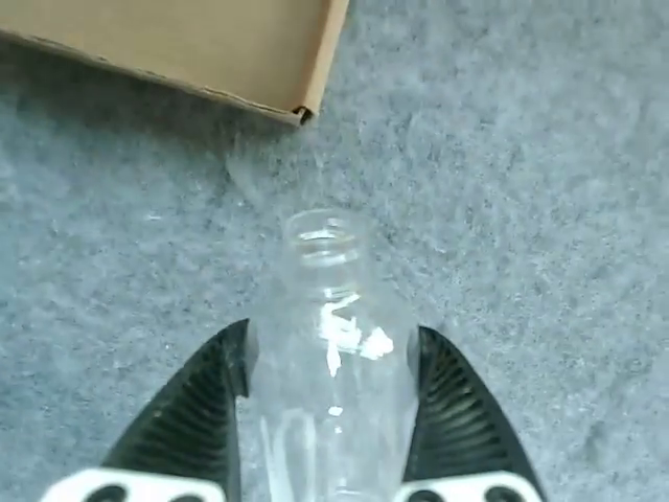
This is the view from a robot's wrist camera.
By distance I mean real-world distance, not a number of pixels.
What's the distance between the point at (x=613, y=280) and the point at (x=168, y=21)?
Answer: roughly 24.0 centimeters
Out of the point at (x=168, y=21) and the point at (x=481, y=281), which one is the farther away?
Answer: the point at (x=481, y=281)
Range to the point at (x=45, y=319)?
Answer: roughly 20.2 centimeters
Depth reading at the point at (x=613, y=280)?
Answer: roughly 24.0 centimeters
